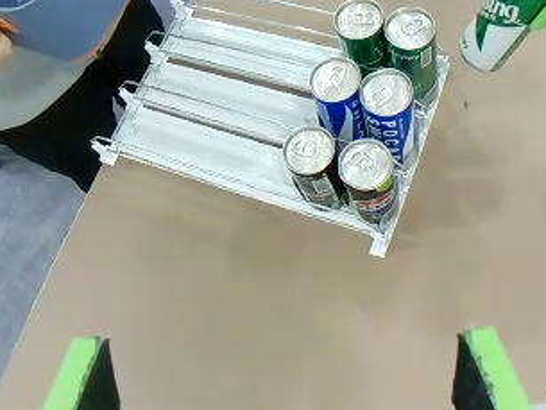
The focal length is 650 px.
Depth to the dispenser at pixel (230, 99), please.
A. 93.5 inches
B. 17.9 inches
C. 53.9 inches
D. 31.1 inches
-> D
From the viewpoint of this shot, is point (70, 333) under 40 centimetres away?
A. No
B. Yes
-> A
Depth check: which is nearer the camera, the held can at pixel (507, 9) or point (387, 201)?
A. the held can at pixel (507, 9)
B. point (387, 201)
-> A
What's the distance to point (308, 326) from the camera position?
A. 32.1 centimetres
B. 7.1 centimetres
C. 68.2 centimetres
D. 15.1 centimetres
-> C
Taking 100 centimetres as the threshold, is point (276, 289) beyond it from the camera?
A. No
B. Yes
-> A
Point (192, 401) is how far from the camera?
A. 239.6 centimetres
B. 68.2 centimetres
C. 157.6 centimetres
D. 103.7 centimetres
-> B
